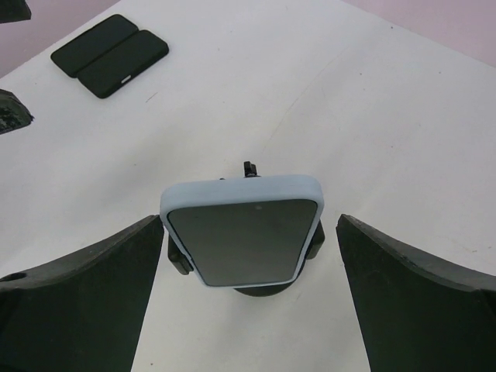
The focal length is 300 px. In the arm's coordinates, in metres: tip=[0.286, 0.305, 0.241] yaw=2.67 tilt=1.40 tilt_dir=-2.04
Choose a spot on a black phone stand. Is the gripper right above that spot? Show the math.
Black phone stand: at (178, 259)
Where the gripper would land: (249, 222)
Offset right in the picture ≈ -0.043 m
Offset up in the picture ≈ -0.008 m
Picture right, in the arm's axes = (cos(yaw), sin(yaw)) = (cos(2.67), sin(2.67)) = (-0.891, 0.454)
Picture up, in the arm's axes = (-sin(yaw), cos(yaw)) = (-0.454, -0.891)
Move = offset right × picture right + offset up × picture up = -0.043 × (-0.891, 0.454) + (-0.008) × (-0.454, -0.891) = (0.042, -0.012) m
Target = tip + move = (0.286, 0.305) + (0.042, -0.012) = (0.328, 0.293) m
Length of the move = √(0.042² + (-0.012)²) = 0.044 m
Lined up (within 0.02 m)? 0.044 ≥ 0.02, so no
